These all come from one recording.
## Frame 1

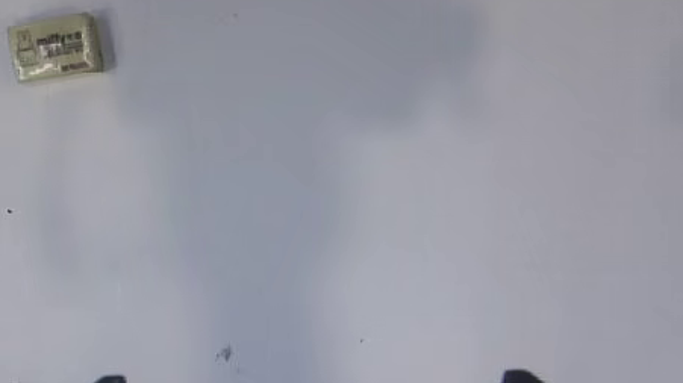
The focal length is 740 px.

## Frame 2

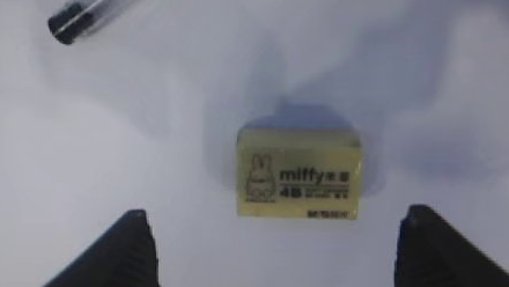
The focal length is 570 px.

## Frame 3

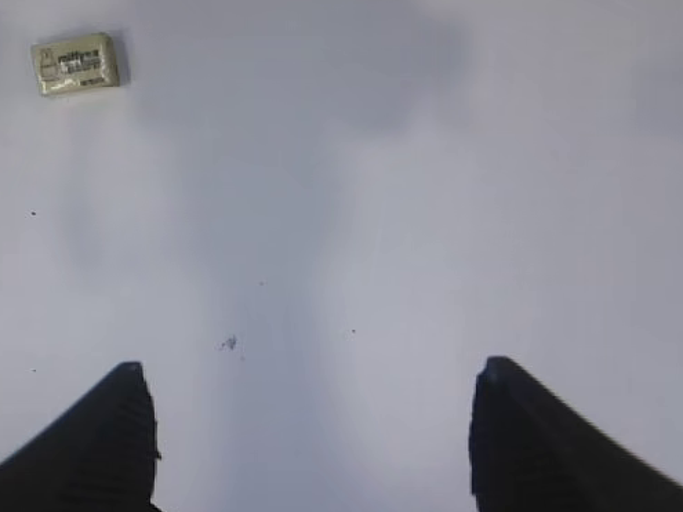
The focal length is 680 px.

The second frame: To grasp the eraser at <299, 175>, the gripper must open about 32 mm.
